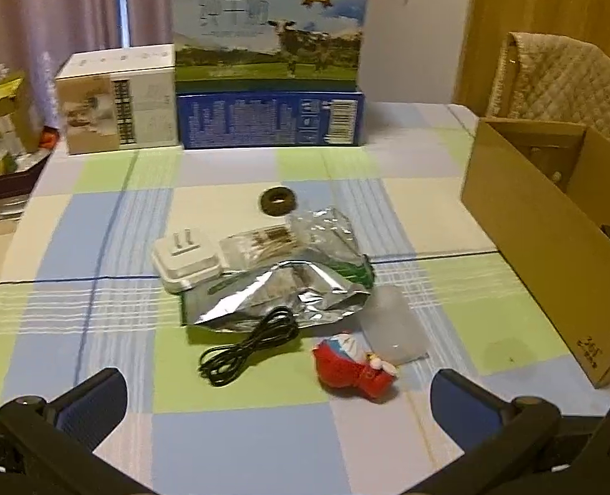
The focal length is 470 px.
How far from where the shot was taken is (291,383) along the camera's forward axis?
389 millimetres

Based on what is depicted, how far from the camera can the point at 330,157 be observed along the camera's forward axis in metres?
0.699

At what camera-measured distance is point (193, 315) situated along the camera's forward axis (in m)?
0.412

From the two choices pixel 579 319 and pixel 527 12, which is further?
pixel 527 12

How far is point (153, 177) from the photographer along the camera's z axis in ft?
2.051

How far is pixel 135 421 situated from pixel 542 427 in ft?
1.113

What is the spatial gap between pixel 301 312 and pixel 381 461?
15.4cm

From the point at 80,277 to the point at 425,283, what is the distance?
37.8cm

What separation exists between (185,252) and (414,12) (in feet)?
3.086

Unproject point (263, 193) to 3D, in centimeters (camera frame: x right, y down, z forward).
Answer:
(-5.2, -6.9, 58.7)

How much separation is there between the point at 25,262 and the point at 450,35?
2.984 feet

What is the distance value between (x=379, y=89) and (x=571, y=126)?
0.893 meters

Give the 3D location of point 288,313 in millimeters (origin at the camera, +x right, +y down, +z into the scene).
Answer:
(-14, 59, 409)

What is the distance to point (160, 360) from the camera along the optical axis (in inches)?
15.61

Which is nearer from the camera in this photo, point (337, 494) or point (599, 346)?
point (337, 494)

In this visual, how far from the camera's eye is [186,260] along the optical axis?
1.514 ft

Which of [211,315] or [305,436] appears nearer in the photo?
[305,436]

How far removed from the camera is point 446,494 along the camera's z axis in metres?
0.062

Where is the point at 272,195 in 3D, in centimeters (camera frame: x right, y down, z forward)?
(-4.1, -6.6, 58.7)

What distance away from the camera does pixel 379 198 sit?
62.3 cm

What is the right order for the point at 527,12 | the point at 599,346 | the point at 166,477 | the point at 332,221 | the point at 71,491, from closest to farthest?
the point at 71,491 → the point at 166,477 → the point at 599,346 → the point at 332,221 → the point at 527,12

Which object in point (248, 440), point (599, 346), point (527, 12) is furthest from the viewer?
point (527, 12)

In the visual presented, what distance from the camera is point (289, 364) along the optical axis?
0.405 meters
